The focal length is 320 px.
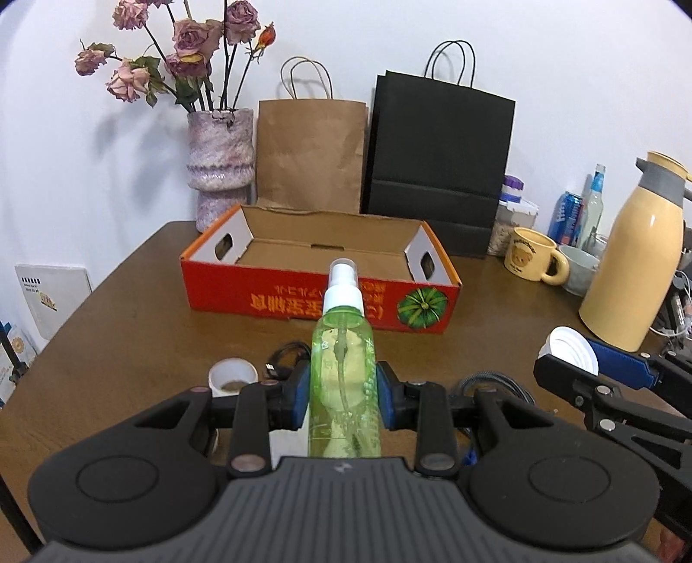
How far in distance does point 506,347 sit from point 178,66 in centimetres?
61.9

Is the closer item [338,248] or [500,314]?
[500,314]

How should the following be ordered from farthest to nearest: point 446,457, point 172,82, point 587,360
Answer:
point 172,82, point 587,360, point 446,457

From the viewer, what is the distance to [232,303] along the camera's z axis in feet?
1.24

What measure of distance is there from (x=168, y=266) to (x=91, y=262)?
1.688 ft

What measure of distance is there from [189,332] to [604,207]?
1034 millimetres

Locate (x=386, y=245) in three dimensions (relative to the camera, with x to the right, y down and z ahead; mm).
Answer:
(76, -79, 577)

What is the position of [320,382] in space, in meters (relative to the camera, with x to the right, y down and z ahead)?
(-0.010, 0.040, 0.134)

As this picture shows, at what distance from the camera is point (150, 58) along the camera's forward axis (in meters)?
0.39

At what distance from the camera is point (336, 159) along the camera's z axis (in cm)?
57.3

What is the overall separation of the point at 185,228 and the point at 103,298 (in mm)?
281

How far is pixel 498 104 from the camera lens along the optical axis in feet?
1.56

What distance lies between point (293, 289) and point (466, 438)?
0.791 feet

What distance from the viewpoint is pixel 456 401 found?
9.9 centimetres

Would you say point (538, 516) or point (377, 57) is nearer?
point (538, 516)

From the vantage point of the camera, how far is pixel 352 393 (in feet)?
0.42

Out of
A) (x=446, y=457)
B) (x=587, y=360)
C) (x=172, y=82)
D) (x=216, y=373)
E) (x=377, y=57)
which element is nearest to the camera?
(x=446, y=457)

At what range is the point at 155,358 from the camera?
305 mm

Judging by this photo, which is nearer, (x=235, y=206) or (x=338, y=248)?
(x=235, y=206)

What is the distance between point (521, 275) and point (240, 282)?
0.51 meters

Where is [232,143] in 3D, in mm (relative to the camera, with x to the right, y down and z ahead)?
(-197, -257, 507)

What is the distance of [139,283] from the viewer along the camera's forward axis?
42.6 centimetres

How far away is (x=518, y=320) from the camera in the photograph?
43.8cm
